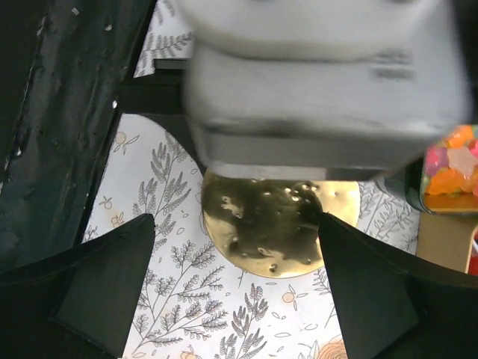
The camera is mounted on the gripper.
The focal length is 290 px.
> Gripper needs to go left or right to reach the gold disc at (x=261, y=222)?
Right, that's it.
